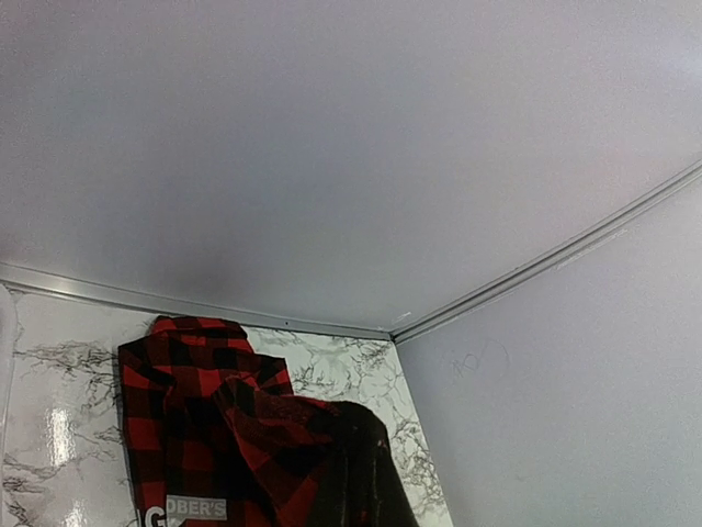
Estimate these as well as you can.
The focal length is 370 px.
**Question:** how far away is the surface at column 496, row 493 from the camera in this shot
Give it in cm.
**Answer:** About 72.8 centimeters.

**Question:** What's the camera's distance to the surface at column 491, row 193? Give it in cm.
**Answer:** About 48.7 centimeters.

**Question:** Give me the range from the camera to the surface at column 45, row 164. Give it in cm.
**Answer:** About 23.0 centimeters.

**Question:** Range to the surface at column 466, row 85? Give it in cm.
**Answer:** About 30.3 centimeters.

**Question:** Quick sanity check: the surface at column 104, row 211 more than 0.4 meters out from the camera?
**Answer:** No.

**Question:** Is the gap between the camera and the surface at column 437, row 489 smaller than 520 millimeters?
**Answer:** No.

